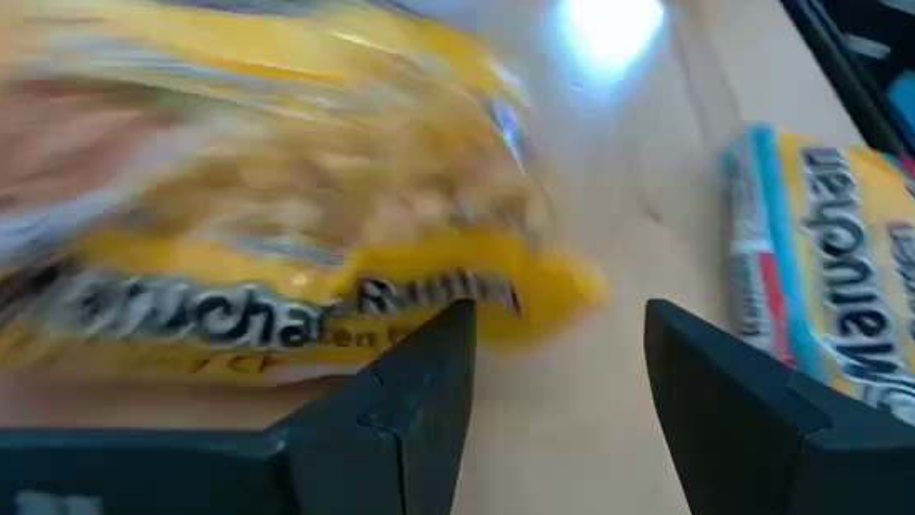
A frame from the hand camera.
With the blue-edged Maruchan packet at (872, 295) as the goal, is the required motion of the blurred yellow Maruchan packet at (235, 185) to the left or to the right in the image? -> right
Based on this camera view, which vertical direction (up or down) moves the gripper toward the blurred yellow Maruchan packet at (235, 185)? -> up
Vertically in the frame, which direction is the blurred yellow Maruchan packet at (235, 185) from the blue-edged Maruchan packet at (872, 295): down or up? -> up
